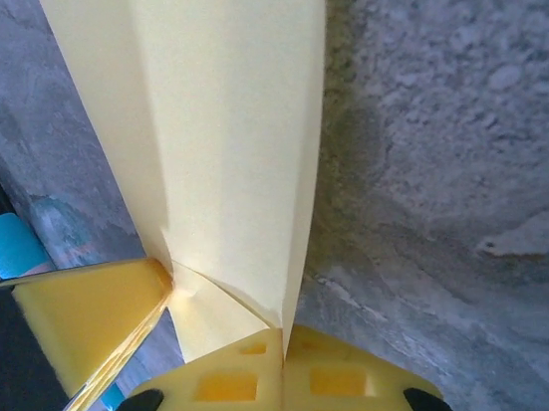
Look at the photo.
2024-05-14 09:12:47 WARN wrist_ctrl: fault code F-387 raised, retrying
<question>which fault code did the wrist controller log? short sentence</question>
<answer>The wrist controller logged fault code F-387.</answer>
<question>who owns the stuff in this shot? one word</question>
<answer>Unknown</answer>
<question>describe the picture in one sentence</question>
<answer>A close-up view shows yellow gripper fingers at the bottom edge by a folded pale yellow sheet, over a mottled grey surface with a bit of turquoise at the left.</answer>
<question>Estimate the camera's range to the paper at pixel column 218, row 109.</question>
<answer>roughly 0.083 m</answer>
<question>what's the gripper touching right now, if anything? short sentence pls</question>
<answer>The gripper's fingers are at the end of a folded pale yellow sheet that looks like paper.</answer>
<question>Is point column 35, row 226 nearer to the camera than point column 113, row 97, or the other way round?</question>
<answer>point column 113, row 97</answer>
